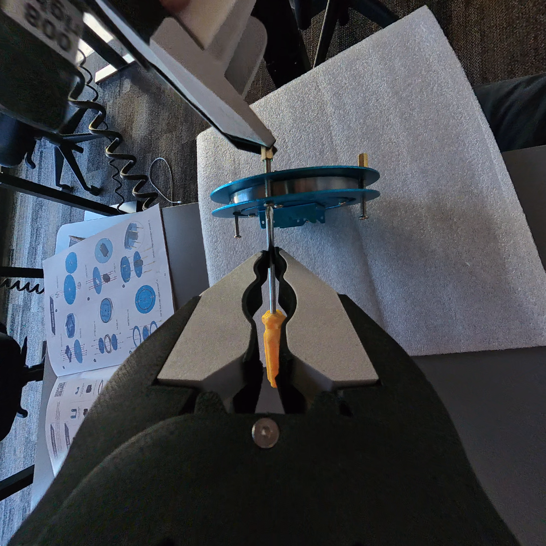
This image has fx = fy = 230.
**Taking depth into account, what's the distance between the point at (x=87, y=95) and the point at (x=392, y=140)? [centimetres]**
251.5

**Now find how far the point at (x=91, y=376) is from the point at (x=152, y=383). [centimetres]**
39.5

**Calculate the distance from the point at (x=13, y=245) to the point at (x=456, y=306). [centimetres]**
325.2

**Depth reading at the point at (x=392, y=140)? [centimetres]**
20.2

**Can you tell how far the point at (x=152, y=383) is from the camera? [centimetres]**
6.4

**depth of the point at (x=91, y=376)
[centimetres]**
34.9

